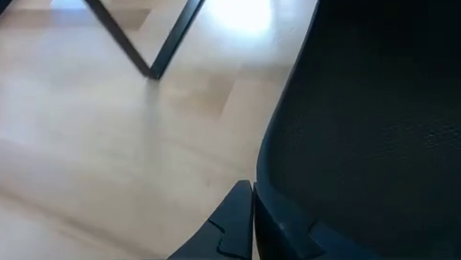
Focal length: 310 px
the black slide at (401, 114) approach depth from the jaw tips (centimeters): 3
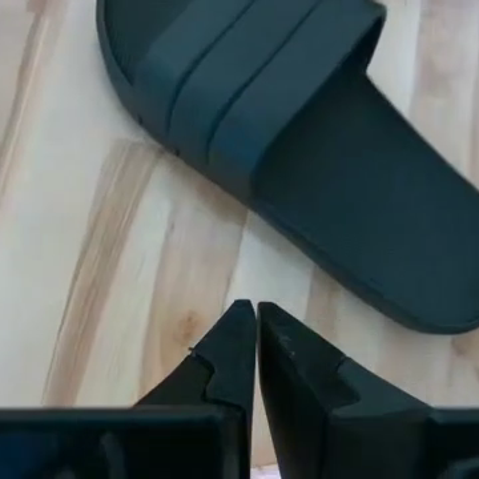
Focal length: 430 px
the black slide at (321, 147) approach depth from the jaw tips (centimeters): 14
